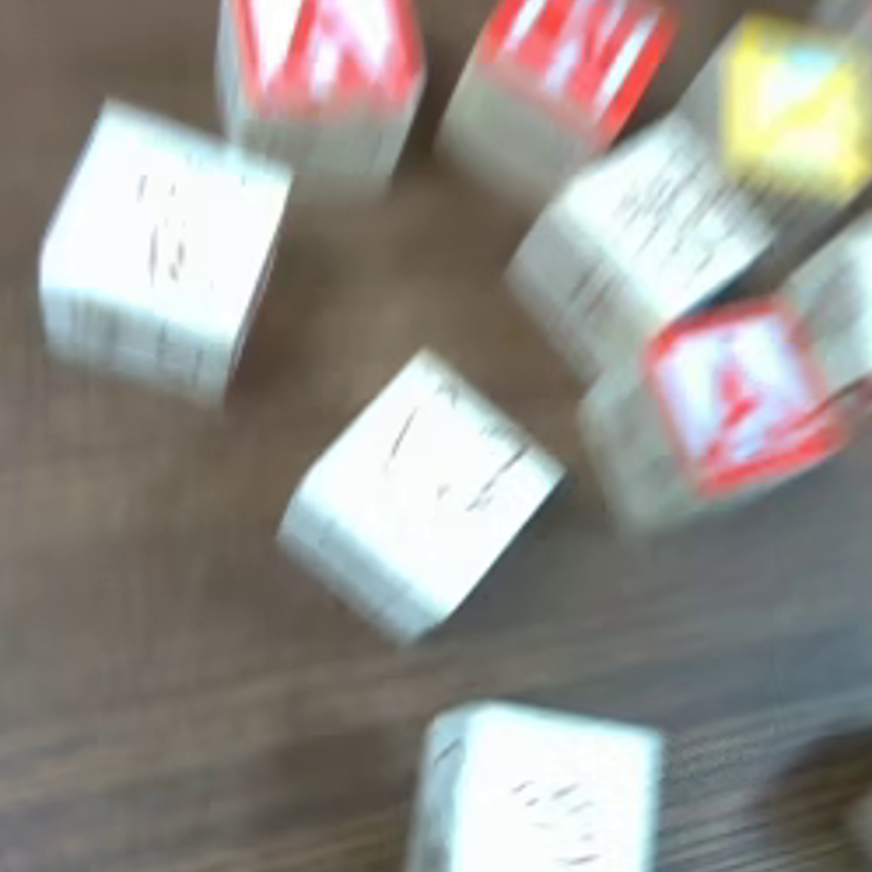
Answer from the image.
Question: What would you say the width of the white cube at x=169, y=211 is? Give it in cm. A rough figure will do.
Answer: 3 cm

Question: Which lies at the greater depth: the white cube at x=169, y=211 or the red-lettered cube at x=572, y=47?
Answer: the red-lettered cube

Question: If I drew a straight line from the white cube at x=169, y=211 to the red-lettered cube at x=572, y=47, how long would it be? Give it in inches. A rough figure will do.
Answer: 3 in

